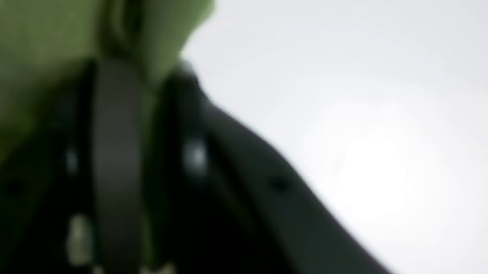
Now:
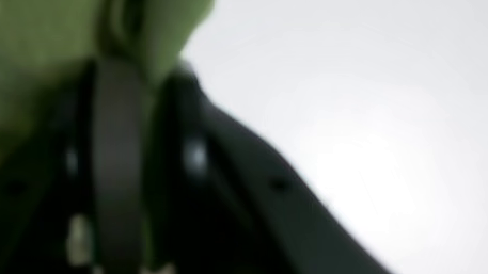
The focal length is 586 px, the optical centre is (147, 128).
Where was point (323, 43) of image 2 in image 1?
[331, 26]
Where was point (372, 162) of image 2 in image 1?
[378, 145]
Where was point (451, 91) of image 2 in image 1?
[458, 75]
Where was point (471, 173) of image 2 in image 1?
[477, 157]
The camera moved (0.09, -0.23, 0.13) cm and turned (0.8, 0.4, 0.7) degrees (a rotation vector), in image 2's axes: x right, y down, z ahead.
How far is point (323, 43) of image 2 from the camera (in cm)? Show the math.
Same point in image 1: (331, 26)
Lens distortion: small
With the camera's turn undone = (331, 26) rotated by (-0.8, -0.4, -0.7) degrees = (325, 32)
Shift in y = 32 - 43 = -11 px
Pixels from centre = 32 - 128 = -96 px
Depth = (focal length * move down - pixels from centre * move ahead) / shift = (586 * (-0.23) - (-96) * 0.13) / (-11) = (-134.78 - (-12.48)) / (-11) = -122.3 / (-11) = 11.1 cm
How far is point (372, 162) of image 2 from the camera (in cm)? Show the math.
Same point in image 1: (378, 145)
Lens distortion: small
With the camera's turn undone = (378, 145) rotated by (-0.8, -0.4, -0.7) degrees = (374, 150)
Shift in y = 150 - 162 = -12 px
Pixels from centre = 150 - 128 = 22 px
Depth = (focal length * move down - pixels from centre * move ahead) / shift = (586 * (-0.23) - 22 * 0.13) / (-12) = (-134.78 - 2.86) / (-12) = -137.64 / (-12) = 11.5 cm
